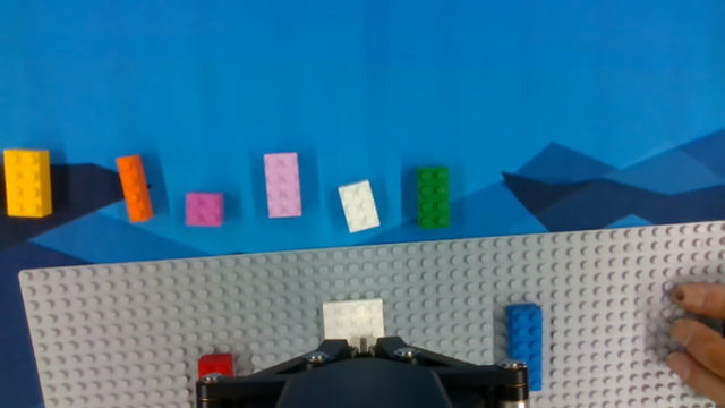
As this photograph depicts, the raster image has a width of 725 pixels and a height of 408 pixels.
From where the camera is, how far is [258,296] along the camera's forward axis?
0.904 ft

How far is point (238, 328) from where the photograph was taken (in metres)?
0.278

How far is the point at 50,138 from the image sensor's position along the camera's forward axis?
0.254 metres

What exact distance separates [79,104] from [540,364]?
27.5 cm

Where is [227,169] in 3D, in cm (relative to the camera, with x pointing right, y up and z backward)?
(-7.2, 2.1, -26.3)

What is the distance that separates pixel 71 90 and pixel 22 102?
2.5cm

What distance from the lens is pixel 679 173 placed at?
0.277 metres

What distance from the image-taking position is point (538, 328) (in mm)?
278

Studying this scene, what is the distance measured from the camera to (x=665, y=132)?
0.272 meters

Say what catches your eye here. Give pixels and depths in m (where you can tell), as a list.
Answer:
- grey baseplate (454, 296): 0.283 m
- white block (352, 317)

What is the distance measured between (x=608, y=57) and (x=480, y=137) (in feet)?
0.249

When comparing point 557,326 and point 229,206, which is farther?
point 557,326

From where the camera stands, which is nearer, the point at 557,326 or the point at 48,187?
the point at 48,187

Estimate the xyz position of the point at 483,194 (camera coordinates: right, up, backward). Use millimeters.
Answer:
(62, 9, -273)

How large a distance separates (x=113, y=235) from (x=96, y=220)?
11 mm

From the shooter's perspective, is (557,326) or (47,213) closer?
(47,213)

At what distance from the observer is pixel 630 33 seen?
0.854 feet

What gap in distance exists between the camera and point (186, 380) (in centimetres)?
28.1
